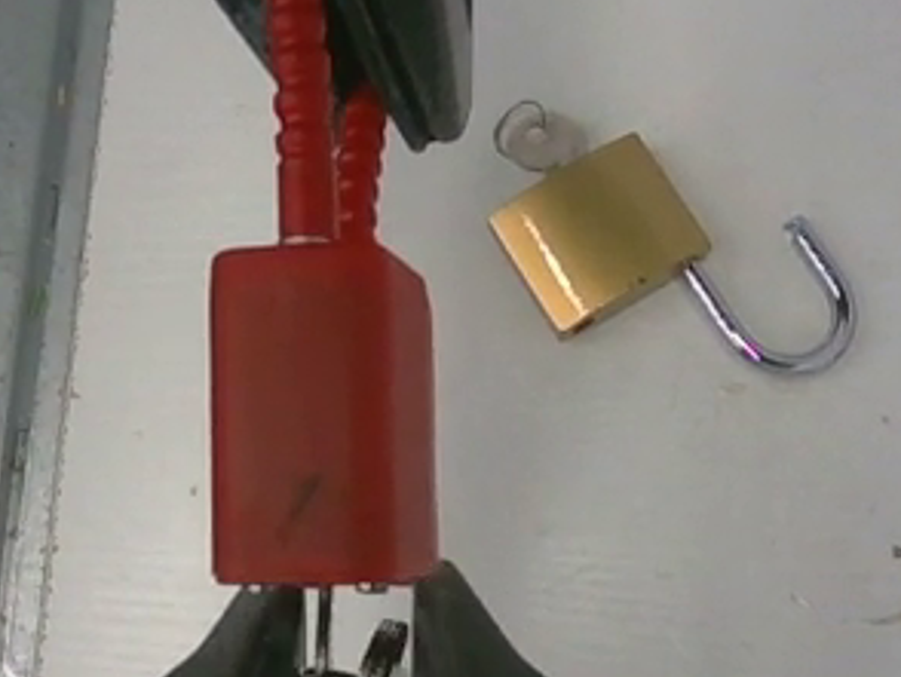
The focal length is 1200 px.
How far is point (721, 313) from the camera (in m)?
0.323
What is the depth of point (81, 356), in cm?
35.3
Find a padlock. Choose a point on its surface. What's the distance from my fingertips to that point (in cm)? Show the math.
Where the fingertips would meet: pixel (363, 585), depth ≈ 14.9 cm
Padlock: pixel (599, 234), depth ≈ 32.2 cm
Forward = object depth − fingertip depth = 32.2 − 14.9 = 17.3 cm
Right of the fingertips ≈ 6.2 cm
Down from the fingertips ≈ -7.4 cm
Total distance = √(forward² + right² + down²) = √(17.3² + 6.2² + (-7.4)²) = 19.8 cm
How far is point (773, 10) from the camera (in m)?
0.342
